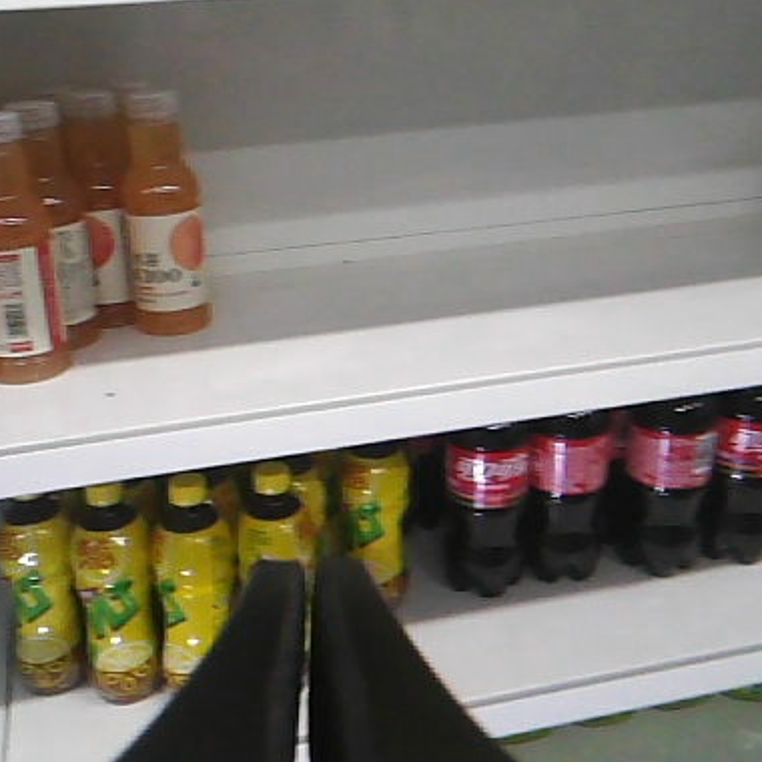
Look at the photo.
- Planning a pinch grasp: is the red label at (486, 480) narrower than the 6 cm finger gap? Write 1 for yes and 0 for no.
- 0
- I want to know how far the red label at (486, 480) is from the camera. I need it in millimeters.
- 933 mm
